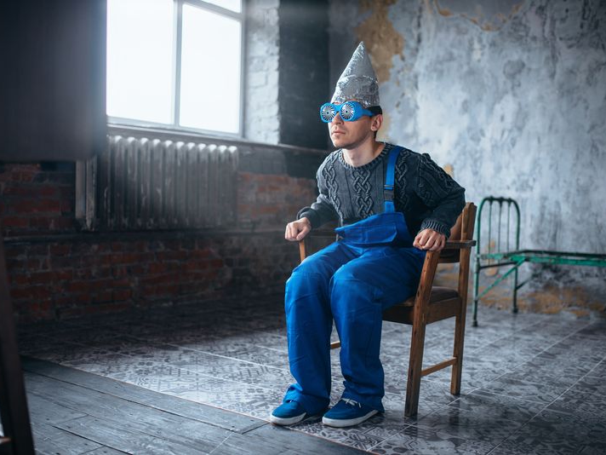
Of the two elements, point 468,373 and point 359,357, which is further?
point 468,373

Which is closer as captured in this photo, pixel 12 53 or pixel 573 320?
pixel 12 53

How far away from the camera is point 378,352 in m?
2.22

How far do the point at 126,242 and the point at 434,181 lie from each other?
259cm

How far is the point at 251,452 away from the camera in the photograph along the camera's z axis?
6.28 feet

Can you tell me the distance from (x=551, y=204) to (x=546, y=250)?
36 centimetres

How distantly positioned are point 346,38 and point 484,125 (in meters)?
1.70

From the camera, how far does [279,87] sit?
18.4 ft

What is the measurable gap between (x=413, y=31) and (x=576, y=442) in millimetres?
4204

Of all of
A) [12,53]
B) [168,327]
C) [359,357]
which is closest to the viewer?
[12,53]

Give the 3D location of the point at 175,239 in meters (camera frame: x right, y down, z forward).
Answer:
(-0.95, 0.09, 4.67)

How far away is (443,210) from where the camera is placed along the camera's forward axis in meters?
2.37

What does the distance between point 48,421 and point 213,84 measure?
3.76 m

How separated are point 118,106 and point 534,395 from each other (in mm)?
3371

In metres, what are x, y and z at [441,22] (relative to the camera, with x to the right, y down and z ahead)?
(1.17, -1.73, 5.34)

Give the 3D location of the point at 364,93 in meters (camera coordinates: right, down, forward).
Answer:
(0.24, -0.52, 2.46)

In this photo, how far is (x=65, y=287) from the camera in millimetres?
3978

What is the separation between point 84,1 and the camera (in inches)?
49.7

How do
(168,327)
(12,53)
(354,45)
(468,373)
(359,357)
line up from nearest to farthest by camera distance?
(12,53) < (359,357) < (468,373) < (168,327) < (354,45)

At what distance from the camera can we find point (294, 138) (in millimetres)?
5785

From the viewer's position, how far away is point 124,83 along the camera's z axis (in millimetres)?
4592

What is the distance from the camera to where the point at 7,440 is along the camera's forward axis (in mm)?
1290

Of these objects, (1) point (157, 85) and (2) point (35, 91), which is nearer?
(2) point (35, 91)
